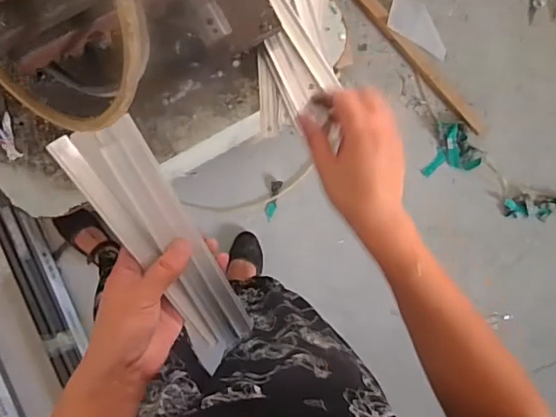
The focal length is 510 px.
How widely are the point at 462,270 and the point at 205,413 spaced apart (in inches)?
48.94

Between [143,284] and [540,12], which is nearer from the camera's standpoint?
[143,284]

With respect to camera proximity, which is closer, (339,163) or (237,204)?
(339,163)

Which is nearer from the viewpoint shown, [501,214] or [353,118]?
[353,118]

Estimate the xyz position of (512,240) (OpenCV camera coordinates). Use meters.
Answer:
(0.710, 0.099, 1.538)

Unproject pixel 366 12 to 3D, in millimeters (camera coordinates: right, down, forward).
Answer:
(258, -573, 1481)

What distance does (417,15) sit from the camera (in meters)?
1.50

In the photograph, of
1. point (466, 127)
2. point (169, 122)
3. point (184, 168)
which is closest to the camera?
point (169, 122)

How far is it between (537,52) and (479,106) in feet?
0.87

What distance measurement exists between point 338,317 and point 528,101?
894 millimetres

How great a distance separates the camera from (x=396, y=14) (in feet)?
4.90

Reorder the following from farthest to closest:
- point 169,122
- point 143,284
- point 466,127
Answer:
point 466,127 → point 169,122 → point 143,284

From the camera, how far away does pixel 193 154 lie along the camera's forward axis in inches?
52.90

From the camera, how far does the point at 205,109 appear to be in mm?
565

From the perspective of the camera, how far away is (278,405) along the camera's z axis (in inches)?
19.82

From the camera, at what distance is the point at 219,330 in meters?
0.46

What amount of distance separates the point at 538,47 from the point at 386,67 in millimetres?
493

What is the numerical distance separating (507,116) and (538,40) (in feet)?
0.86

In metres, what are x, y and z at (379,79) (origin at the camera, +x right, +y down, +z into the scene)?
(0.309, -0.393, 1.549)

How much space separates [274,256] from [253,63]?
970mm

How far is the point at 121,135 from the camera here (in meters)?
0.41

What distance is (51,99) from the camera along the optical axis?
1.640ft

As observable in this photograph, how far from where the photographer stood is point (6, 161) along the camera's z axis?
21.13 inches
